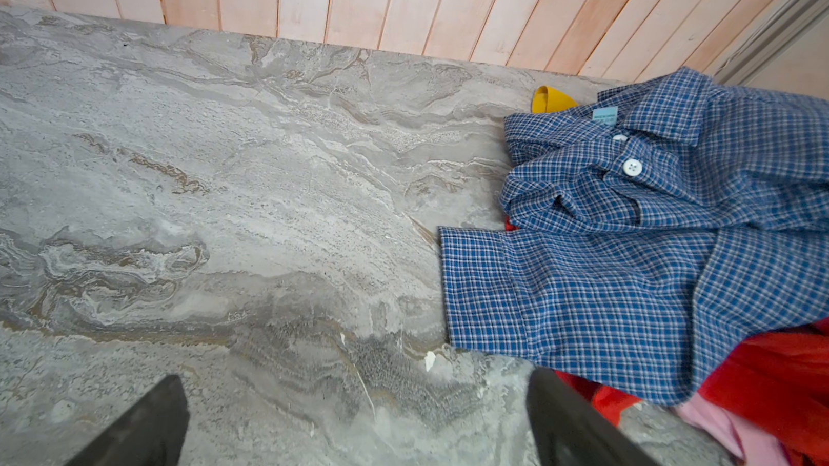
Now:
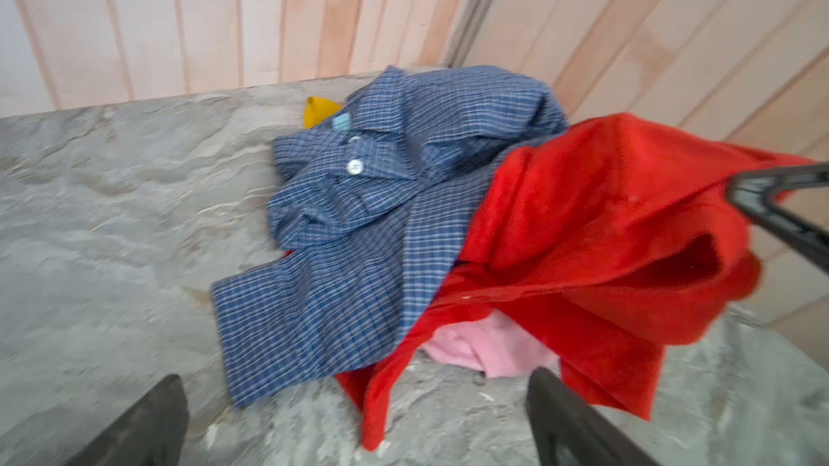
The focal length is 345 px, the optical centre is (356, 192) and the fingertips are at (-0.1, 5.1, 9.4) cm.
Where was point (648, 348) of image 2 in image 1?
out of view
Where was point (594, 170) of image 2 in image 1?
out of view
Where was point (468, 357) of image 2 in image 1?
[723, 431]
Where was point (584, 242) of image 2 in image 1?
out of view
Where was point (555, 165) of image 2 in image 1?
out of view
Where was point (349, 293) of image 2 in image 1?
[604, 302]
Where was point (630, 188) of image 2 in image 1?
out of view
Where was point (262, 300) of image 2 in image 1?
[487, 260]
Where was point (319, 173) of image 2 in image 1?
[581, 160]
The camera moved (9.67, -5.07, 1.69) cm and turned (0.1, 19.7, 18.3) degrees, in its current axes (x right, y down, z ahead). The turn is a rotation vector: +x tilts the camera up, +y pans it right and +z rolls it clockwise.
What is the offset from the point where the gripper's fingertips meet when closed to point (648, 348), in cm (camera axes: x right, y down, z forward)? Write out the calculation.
Same point in image 1: out of view, so can't triangulate
Depth: about 23.2 cm
Right of the camera: about 19.7 cm
Down from the camera: about 9.8 cm
Offset = (right, down, depth) - fingertips = (19.7, 9.8, 23.2) - (-0.1, 5.1, 9.4) = (19.8, 4.7, 13.8) cm
Between the fingers? no
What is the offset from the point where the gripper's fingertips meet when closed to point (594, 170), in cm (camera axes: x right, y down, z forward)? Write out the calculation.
Same point in image 1: out of view, so can't triangulate
Depth: about 20.8 cm
Right of the camera = (x - centre x) * depth / focal length = (594 - 356) * 20.8 / 345 = 14.3 cm
Down from the camera = (y - centre y) * depth / focal length = (170 - 192) * 20.8 / 345 = -1.3 cm
Offset = (right, down, depth) - fingertips = (14.3, -1.3, 20.8) - (-0.1, 5.1, 9.4) = (14.4, -6.4, 11.4) cm
Between the fingers? no
